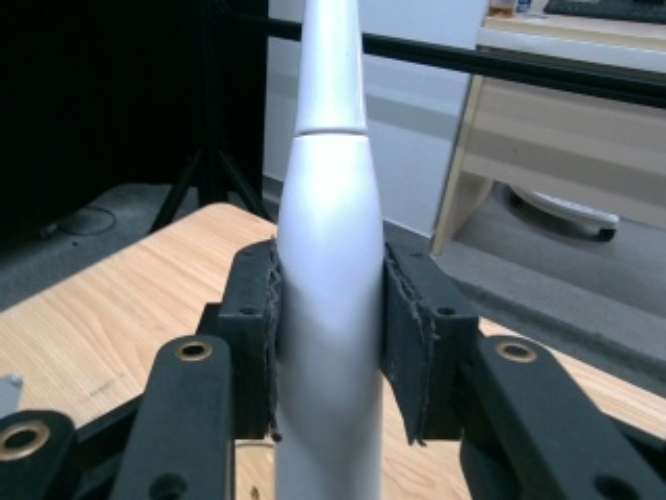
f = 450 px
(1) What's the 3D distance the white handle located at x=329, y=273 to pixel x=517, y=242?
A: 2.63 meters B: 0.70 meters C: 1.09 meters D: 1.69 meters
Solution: D: 1.69 meters
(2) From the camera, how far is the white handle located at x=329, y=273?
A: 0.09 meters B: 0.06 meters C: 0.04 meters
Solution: A: 0.09 meters
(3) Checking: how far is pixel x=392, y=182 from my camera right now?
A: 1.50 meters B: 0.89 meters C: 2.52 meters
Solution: A: 1.50 meters
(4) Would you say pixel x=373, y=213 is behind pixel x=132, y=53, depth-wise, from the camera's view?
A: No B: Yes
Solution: A: No
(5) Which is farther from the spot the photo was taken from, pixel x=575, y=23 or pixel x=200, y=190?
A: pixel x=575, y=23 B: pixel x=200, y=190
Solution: B: pixel x=200, y=190
